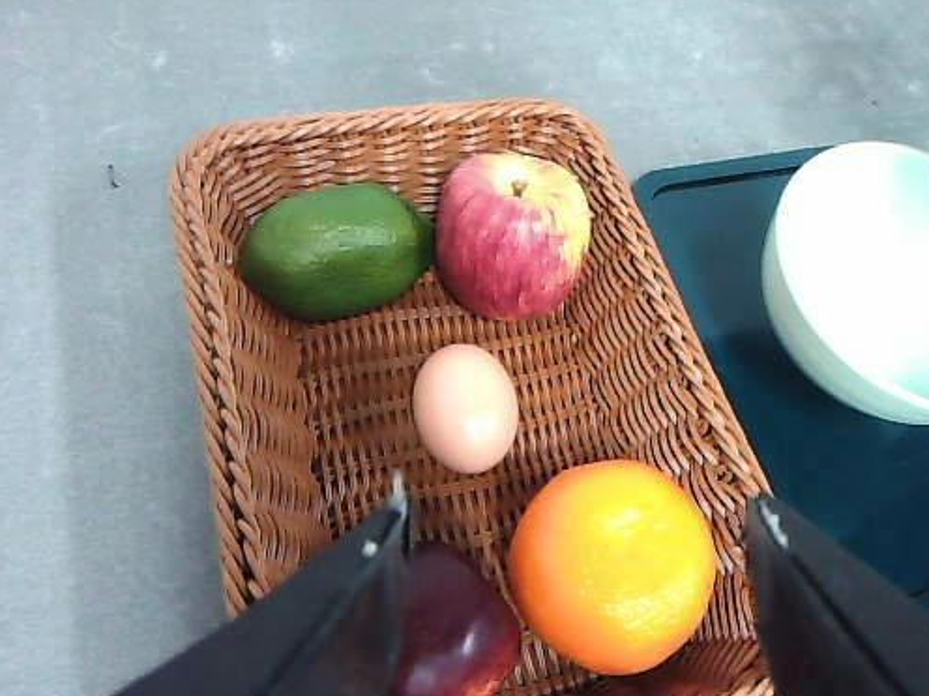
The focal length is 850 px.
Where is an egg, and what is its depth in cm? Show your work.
Position in the image: (465, 403)
Edges: (465, 345), (465, 472)
Size in pixels = 472 - 345 = 127 px
True size ~ 5.4 cm
Depth = focal length * true size / size in pixels = 850 * 5.4 / 127 = 36.1 cm
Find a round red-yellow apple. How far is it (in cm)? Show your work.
Position in the image: (512, 227)
Edges: (513, 154), (513, 319)
Size in pixels = 319 - 154 = 165 px
True size ~ 7.5 cm
Depth = focal length * true size / size in pixels = 850 * 7.5 / 165 = 38.6 cm
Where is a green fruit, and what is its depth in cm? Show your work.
Position in the image: (332, 253)
Edges: (241, 270), (432, 232)
Size in pixels = sqrt((432 - 241)**2 + (270 - 232)**2) = 195 px
True size ~ 8.2 cm
Depth = focal length * true size / size in pixels = 850 * 8.2 / 195 = 35.7 cm
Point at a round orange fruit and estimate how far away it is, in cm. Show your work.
Position in the image: (611, 552)
Edges: (528, 507), (699, 621)
Size in pixels = sqrt((699 - 528)**2 + (621 - 507)**2) = 206 px
True size ~ 7.4 cm
Depth = focal length * true size / size in pixels = 850 * 7.4 / 206 = 30.5 cm
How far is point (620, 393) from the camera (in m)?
0.391
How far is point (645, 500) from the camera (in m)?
0.314
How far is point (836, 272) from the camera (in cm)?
45.6
